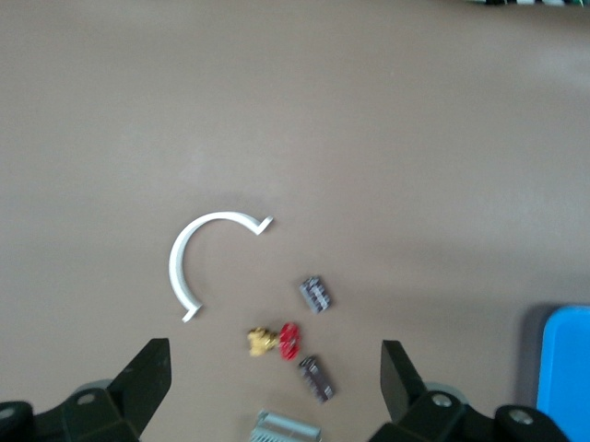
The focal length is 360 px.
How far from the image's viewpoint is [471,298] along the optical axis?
0.516m

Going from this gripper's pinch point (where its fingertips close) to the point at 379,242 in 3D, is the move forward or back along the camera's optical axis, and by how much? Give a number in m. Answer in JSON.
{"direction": "forward", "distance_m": 0.361}

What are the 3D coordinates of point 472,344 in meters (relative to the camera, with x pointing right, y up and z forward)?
(0.255, -0.176, 0.518)

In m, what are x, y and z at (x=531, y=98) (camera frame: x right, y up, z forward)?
(0.328, 0.179, 0.498)

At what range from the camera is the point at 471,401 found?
52.2 cm

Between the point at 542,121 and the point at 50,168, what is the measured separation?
2.452 ft

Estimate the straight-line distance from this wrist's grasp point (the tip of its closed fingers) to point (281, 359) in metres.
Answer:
0.410

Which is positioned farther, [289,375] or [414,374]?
[289,375]

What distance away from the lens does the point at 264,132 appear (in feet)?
1.755

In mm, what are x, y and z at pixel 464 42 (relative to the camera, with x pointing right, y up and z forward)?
(236, 259, 504)

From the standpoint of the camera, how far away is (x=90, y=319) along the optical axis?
574 mm

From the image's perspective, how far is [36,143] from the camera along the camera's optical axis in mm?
570

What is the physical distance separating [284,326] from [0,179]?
51.9 cm

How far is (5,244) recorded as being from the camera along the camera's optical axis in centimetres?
58.2

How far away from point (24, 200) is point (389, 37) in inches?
24.60

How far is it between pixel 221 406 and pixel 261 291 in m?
0.196

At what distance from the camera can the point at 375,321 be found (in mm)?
531

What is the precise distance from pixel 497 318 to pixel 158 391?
0.513 meters

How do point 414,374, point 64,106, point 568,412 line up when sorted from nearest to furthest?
point 414,374
point 568,412
point 64,106

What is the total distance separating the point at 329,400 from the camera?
1.779ft

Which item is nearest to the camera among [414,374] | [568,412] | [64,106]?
[414,374]

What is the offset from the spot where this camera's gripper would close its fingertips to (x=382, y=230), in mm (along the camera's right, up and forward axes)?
(134, 54, 360)

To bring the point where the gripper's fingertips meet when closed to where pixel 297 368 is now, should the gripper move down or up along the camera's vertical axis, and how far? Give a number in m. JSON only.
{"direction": "down", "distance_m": 0.158}

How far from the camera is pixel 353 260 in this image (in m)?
0.530

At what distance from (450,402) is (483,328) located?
481 mm

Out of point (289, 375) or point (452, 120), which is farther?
point (289, 375)
